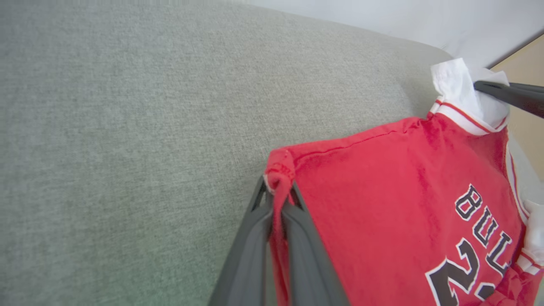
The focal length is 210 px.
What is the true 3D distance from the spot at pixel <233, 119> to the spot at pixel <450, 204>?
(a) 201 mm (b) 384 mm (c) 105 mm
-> (a)
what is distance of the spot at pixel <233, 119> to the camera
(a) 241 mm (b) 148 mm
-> (b)
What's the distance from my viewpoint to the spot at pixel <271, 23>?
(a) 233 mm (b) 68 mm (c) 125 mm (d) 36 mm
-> (a)
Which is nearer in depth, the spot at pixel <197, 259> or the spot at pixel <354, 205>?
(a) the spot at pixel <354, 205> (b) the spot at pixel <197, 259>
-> (b)
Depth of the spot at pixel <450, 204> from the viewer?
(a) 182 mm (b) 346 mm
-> (a)
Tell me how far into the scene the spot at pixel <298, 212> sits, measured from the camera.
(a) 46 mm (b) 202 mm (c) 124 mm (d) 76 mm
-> (d)
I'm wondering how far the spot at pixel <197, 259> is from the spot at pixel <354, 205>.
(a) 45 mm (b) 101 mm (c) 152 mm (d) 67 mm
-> (b)
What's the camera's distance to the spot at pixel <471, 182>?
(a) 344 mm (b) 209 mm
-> (b)
